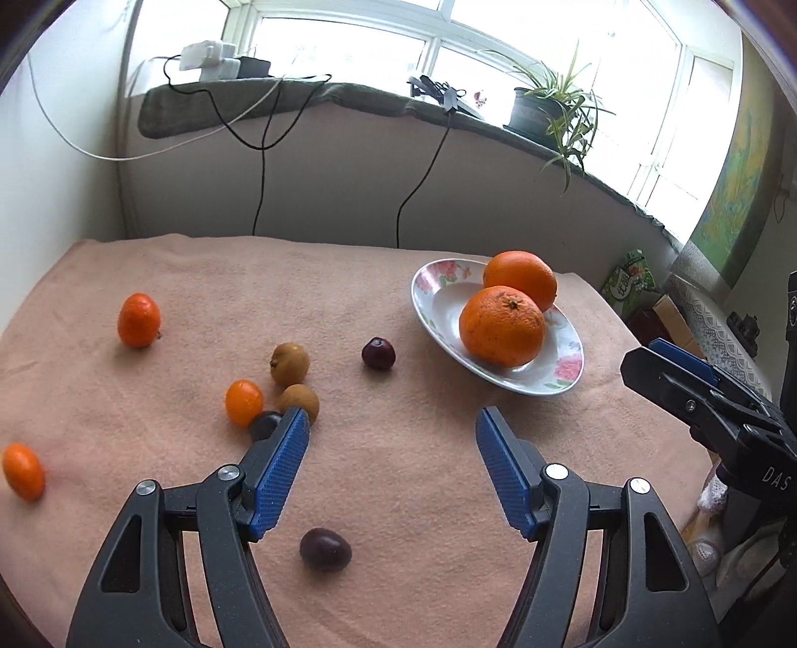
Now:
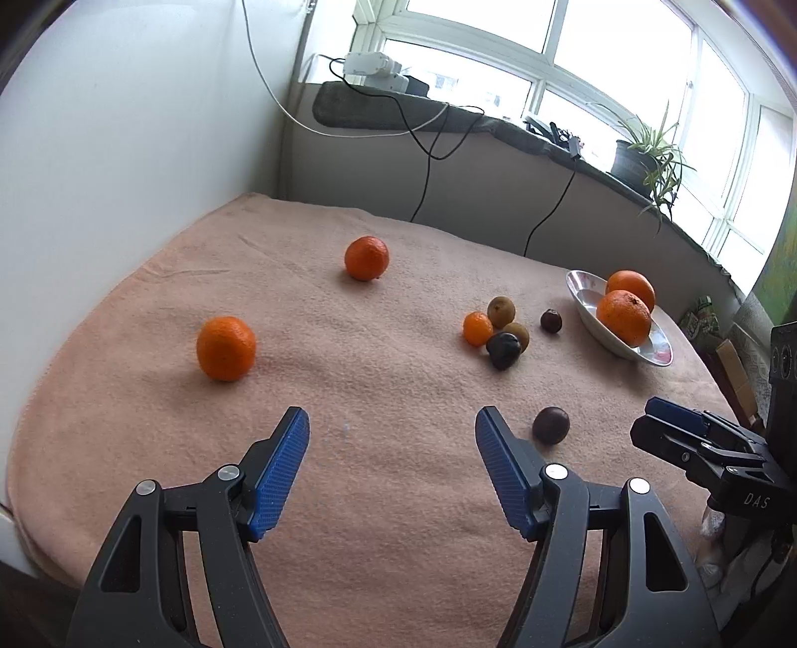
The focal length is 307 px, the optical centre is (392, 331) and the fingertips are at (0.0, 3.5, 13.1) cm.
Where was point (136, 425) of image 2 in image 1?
out of view
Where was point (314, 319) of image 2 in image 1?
[84, 418]
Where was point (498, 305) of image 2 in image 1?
[277, 360]
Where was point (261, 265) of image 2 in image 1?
[60, 348]
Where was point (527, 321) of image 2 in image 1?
[343, 359]
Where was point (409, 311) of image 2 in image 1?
[177, 384]
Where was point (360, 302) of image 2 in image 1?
[129, 383]
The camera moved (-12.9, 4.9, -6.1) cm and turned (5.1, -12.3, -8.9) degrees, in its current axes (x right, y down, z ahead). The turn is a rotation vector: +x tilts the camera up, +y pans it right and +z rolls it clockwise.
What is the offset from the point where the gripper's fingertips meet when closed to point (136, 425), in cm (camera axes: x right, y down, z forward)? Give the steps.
Same point in image 1: out of view, so can't triangulate
Estimated depth ≈ 11.7 cm
Right of the camera ≈ -13.9 cm
Down from the camera ≈ 5.1 cm
Offset = (right, down, depth) - fingertips = (-13.9, 5.1, 11.7) - (0.0, 3.5, 13.1) = (-13.9, 1.6, -1.4) cm
Between the fingers? no
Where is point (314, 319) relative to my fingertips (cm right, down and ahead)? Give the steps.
Same point in image 1: (84, 418)
Lens distortion: too large to triangulate
Estimated depth ≈ 21.9 cm
Right of the camera = (x - centre x) · depth / focal length = (314 - 392) · 21.9 / 307 = -5.6 cm
Down from the camera = (y - centre y) · depth / focal length = (319 - 331) · 21.9 / 307 = -0.9 cm
Offset = (right, down, depth) - fingertips = (-5.6, -0.9, 21.9) - (0.0, 3.5, 13.1) = (-5.6, -4.4, 8.8) cm
Between the fingers? no
